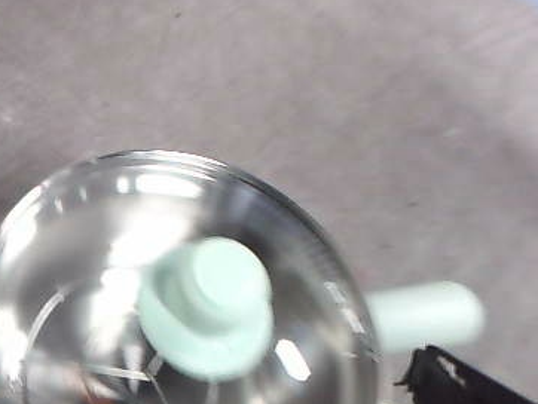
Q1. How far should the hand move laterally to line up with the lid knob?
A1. right 0.007 m

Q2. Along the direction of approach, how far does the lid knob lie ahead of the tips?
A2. 0.088 m

